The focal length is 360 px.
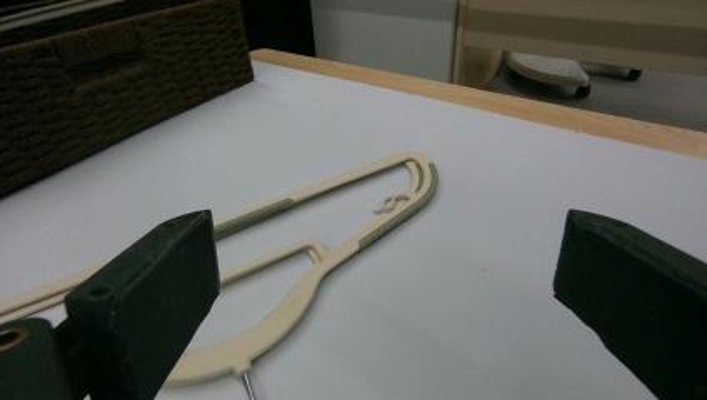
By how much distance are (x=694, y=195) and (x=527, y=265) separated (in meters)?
0.161

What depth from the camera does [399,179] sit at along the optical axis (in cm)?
33.4

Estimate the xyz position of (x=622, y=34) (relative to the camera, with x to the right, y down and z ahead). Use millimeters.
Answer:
(837, -514, 1116)

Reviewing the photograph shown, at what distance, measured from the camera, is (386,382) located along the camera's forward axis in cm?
19.7

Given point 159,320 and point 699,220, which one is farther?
point 699,220

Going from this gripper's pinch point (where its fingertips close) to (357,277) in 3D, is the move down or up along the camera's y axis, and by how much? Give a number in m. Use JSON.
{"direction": "down", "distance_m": 0.048}

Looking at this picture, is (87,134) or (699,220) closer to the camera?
(699,220)

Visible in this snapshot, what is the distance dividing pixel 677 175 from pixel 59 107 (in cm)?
58.2

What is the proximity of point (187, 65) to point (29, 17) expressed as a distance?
269mm

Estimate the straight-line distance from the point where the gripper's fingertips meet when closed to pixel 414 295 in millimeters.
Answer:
140

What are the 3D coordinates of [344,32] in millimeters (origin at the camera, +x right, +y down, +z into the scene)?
(-39, -761, 1646)

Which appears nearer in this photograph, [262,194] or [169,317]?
[169,317]

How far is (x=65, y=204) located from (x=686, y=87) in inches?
88.55

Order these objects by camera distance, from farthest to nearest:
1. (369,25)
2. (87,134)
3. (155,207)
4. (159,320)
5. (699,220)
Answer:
(369,25) > (87,134) > (155,207) > (699,220) > (159,320)

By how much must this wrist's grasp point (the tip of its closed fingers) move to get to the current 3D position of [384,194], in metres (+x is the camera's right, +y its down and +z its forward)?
(0.019, -0.011, 0.208)

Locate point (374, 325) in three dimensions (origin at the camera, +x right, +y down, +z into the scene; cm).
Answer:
(1.3, 7.8, 22.3)

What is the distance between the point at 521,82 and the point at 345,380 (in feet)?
6.323

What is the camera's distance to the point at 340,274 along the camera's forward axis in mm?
256

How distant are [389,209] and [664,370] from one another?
23.7cm

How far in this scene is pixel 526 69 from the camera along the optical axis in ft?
5.521

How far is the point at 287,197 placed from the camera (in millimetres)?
319

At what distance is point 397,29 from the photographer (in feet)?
4.911

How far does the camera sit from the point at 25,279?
27.6 cm

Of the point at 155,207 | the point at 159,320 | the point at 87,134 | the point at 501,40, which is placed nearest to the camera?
the point at 159,320

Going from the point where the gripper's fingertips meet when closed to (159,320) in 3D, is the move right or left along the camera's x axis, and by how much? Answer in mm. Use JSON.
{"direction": "left", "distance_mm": 45}

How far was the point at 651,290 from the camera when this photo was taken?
6.6cm

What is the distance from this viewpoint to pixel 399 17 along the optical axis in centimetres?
146.3
